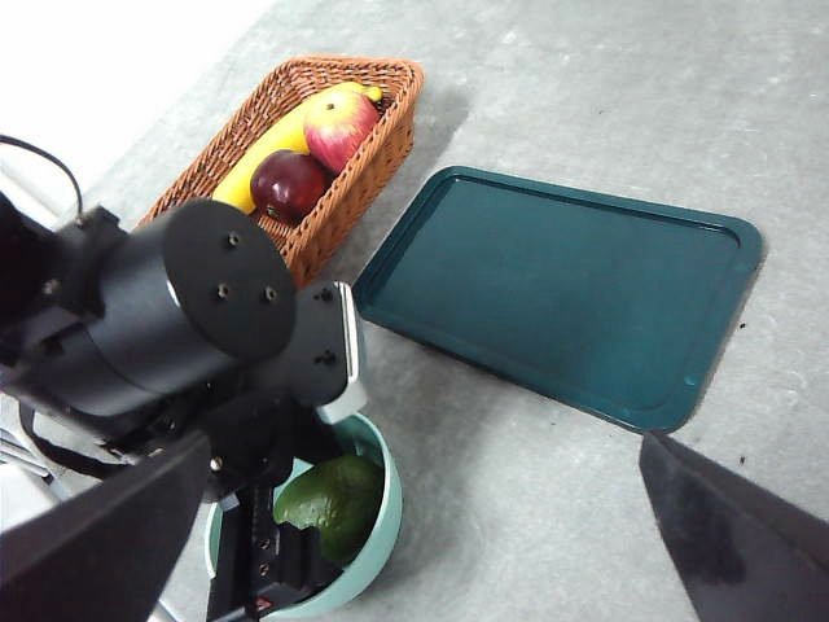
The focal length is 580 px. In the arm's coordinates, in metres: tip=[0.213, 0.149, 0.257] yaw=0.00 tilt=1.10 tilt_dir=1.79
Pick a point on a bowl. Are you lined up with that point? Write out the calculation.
Bowl: at (358, 434)
Going straight down, the gripper lands: below the image
Gap right in the image ~ -0.116 m
Gap up in the image ~ 0.105 m
Image right, in the arm's axes = (cos(yaw), sin(yaw)) = (cos(0.00), sin(0.00)) = (1.000, 0.000)
Image up, in the arm's axes = (-sin(yaw), cos(yaw)) = (0.000, 1.000)
Move = gap right * image right + gap up * image up = -0.116 * (1.000, 0.000) + 0.105 * (0.000, 1.000) = (-0.116, 0.105) m
Goal = tip + move = (0.213, 0.149) + (-0.116, 0.105) = (0.097, 0.254) m
Distance to move = sqrt((-0.116)**2 + 0.105**2) = 0.156 m
Lined up (within 0.02 m)? 0.156 >= 0.02, so no
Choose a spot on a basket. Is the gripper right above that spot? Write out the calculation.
Basket: at (306, 245)
Going straight down, the gripper lands: below the image
Gap right in the image ~ -0.165 m
Gap up in the image ~ 0.264 m
Image right, in the arm's axes = (cos(yaw), sin(yaw)) = (cos(0.00), sin(0.00)) = (1.000, 0.000)
Image up, in the arm's axes = (-sin(yaw), cos(yaw)) = (0.000, 1.000)
Move = gap right * image right + gap up * image up = -0.165 * (1.000, 0.000) + 0.264 * (0.000, 1.000) = (-0.165, 0.264) m
Goal = tip + move = (0.213, 0.149) + (-0.165, 0.264) = (0.048, 0.413) m
Distance to move = sqrt((-0.165)**2 + 0.264**2) = 0.311 m
Lined up (within 0.02 m)? 0.311 >= 0.02, so no
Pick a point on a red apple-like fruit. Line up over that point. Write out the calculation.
Red apple-like fruit: at (341, 117)
Going straight down, the gripper lands: below the image
Gap right in the image ~ -0.136 m
Gap up in the image ~ 0.386 m
Image right, in the arm's axes = (cos(yaw), sin(yaw)) = (cos(0.00), sin(0.00)) = (1.000, 0.000)
Image up, in the arm's axes = (-sin(yaw), cos(yaw)) = (0.000, 1.000)
Move = gap right * image right + gap up * image up = -0.136 * (1.000, 0.000) + 0.386 * (0.000, 1.000) = (-0.136, 0.386) m
Goal = tip + move = (0.213, 0.149) + (-0.136, 0.386) = (0.077, 0.535) m
Distance to move = sqrt((-0.136)**2 + 0.386**2) = 0.409 m
Lined up before the move (within 0.02 m)? 0.409 >= 0.02, so no
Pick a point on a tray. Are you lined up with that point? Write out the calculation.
Tray: at (597, 301)
Going straight down, the gripper lands: below the image
Gap right in the image ~ 0.034 m
Gap up in the image ~ 0.199 m
Image right, in the arm's axes = (cos(yaw), sin(yaw)) = (cos(0.00), sin(0.00)) = (1.000, 0.000)
Image up, in the arm's axes = (-sin(yaw), cos(yaw)) = (0.000, 1.000)
Move = gap right * image right + gap up * image up = 0.034 * (1.000, 0.000) + 0.199 * (0.000, 1.000) = (0.034, 0.199) m
Goal = tip + move = (0.213, 0.149) + (0.034, 0.199) = (0.247, 0.348) m
Distance to move = sqrt(0.034**2 + 0.199**2) = 0.202 m
Lined up (within 0.02 m)? 0.202 >= 0.02, so no
